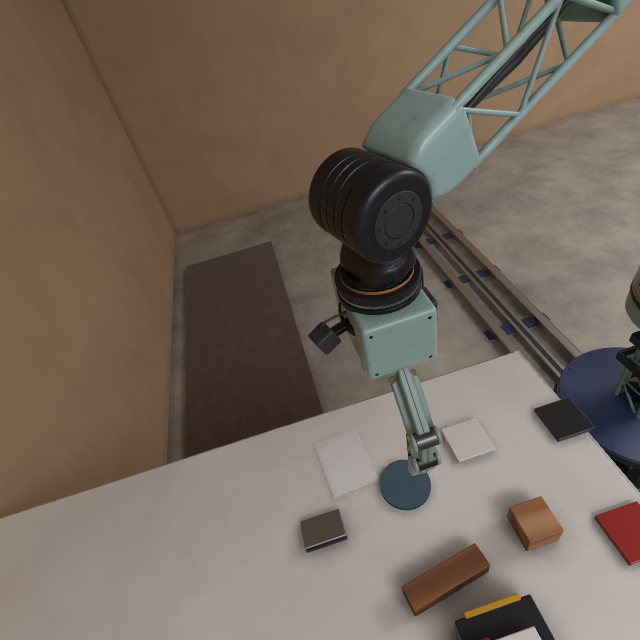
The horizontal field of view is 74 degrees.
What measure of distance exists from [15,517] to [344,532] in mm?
680

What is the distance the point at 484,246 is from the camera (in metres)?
2.63

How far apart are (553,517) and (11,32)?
2.44m

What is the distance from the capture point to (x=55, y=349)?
134.7 cm

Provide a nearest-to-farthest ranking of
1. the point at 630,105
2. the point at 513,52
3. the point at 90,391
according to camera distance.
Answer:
the point at 513,52 → the point at 90,391 → the point at 630,105

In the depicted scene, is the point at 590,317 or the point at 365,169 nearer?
the point at 365,169

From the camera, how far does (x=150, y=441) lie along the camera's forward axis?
1829 mm

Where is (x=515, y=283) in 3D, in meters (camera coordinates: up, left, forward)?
(0.203, -1.085, 2.343)

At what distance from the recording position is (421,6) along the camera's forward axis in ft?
9.57

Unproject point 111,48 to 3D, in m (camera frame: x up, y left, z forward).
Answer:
(1.711, 1.314, 2.661)

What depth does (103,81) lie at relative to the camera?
9.053 ft

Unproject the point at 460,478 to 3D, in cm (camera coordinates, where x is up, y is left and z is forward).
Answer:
(-28.0, -24.8, 74.5)

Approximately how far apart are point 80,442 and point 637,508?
55.76 inches

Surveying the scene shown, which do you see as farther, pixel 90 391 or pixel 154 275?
pixel 154 275

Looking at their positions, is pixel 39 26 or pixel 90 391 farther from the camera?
pixel 39 26

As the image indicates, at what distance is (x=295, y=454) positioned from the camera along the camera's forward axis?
0.84 metres

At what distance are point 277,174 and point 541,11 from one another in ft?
10.72

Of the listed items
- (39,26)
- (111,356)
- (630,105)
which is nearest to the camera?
(111,356)

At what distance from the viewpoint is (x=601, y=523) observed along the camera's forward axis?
2.118 ft

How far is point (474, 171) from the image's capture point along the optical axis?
334.3cm

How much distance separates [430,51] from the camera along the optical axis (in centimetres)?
311.2

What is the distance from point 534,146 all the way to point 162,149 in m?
2.94

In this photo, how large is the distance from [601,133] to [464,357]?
266.9 centimetres
